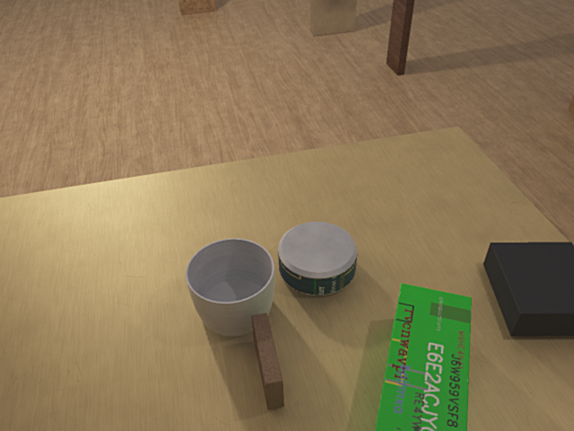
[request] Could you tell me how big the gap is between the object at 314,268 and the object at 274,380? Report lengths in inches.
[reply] 2.5
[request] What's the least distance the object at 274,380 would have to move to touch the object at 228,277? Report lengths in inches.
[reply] 0.2
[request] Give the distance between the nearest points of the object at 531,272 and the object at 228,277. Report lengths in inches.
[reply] 9.0
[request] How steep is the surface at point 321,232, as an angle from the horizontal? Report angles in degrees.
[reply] 0
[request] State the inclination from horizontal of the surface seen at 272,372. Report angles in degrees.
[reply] 0
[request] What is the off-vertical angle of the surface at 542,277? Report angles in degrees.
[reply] 90
